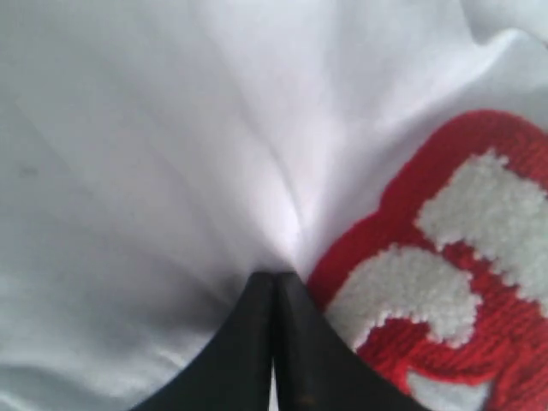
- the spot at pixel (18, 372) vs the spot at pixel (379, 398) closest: The spot at pixel (379, 398)
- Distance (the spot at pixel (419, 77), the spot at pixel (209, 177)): 2 in
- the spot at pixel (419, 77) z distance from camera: 4 in
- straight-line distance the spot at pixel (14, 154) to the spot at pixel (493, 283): 5 in
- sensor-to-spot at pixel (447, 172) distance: 4 in
